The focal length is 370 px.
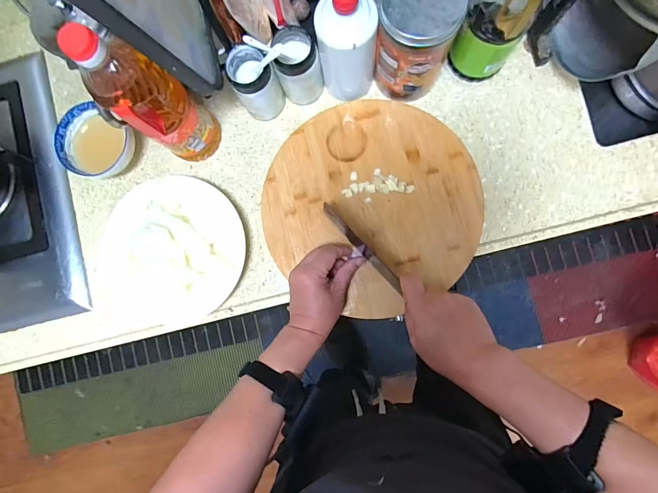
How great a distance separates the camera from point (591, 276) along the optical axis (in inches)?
52.40

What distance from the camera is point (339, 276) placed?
1.630 feet

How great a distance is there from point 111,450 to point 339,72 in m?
1.62

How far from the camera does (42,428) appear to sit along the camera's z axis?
1.40m

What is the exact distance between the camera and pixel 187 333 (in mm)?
1387

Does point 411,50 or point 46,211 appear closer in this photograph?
point 411,50

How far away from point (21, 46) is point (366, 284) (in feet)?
2.30

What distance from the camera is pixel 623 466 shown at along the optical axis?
29.1cm

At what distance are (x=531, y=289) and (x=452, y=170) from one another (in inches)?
39.69

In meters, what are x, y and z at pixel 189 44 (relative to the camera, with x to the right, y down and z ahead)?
(-0.168, -0.244, 0.441)

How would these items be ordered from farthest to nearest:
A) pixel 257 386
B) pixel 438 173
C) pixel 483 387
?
1. pixel 438 173
2. pixel 257 386
3. pixel 483 387

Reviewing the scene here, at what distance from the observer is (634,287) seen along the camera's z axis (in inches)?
52.41

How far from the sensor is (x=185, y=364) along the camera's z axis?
4.596ft

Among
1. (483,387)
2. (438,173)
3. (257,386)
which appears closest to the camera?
(483,387)

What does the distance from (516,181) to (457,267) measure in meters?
0.16

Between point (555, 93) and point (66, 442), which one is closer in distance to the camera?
point (555, 93)

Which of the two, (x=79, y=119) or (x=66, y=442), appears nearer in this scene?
(x=79, y=119)

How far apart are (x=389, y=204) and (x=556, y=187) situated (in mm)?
250

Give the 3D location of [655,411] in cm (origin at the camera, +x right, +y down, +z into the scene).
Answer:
(116.6, 59.1, 130.7)

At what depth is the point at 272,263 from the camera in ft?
1.88

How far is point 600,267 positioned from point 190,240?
4.721 ft

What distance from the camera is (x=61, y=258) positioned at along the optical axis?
0.59 m

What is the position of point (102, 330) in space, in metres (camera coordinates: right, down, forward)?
(-0.360, 0.134, 0.583)
